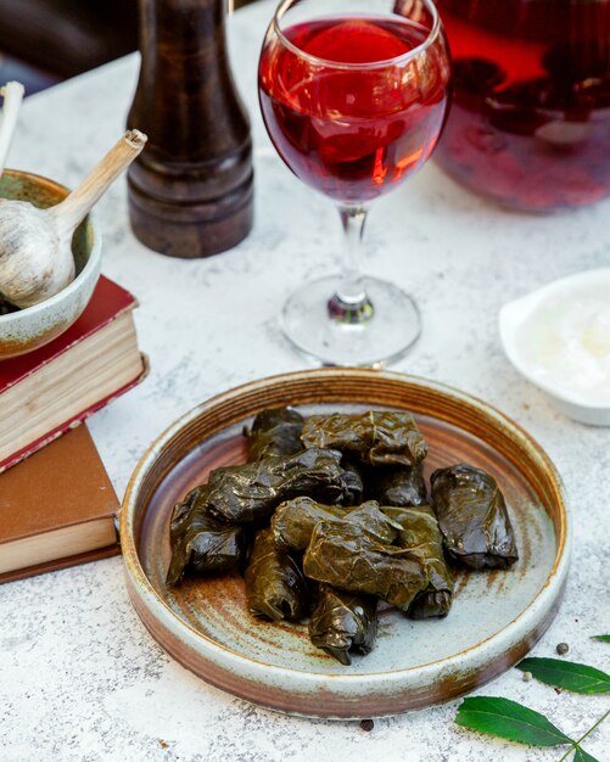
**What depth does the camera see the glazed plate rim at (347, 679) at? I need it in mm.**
around 751 millimetres

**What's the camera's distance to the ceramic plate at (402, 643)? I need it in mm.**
around 790 millimetres

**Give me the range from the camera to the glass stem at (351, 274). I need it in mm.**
around 967 millimetres

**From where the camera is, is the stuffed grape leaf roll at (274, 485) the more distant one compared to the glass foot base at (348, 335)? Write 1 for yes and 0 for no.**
0

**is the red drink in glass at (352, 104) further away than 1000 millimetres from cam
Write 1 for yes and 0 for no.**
0

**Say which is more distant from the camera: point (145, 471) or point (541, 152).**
point (541, 152)

